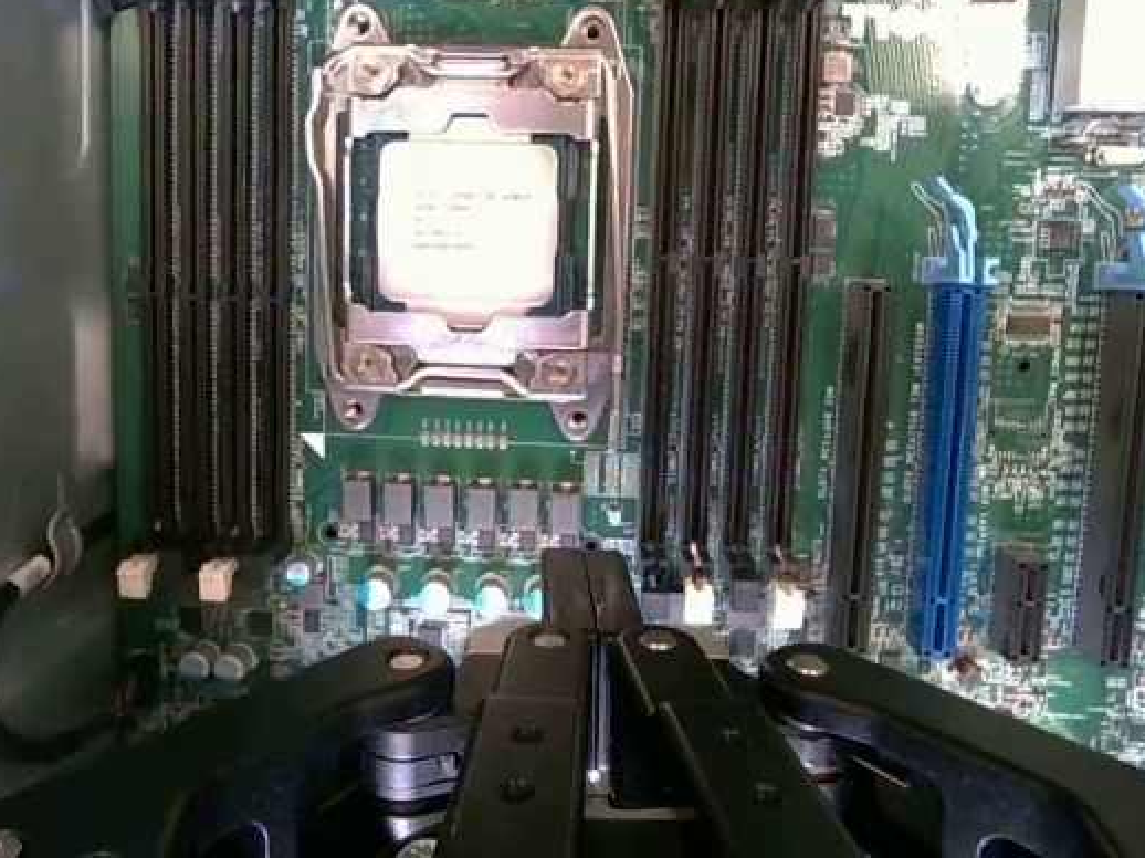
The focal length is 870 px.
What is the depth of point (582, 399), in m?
0.213
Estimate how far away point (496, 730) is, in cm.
8.6
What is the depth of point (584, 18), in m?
0.205
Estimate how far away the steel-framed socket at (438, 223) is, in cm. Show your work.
True size: about 7.6 cm
Edge pixels: (315, 221), (633, 227)
Apparent size = sqrt((633 - 315)^2 + (227 - 221)^2) = 318 px
Distance from the camera = focal length * true size / apparent size = 870 * 7.6 / 318 = 20.8 cm
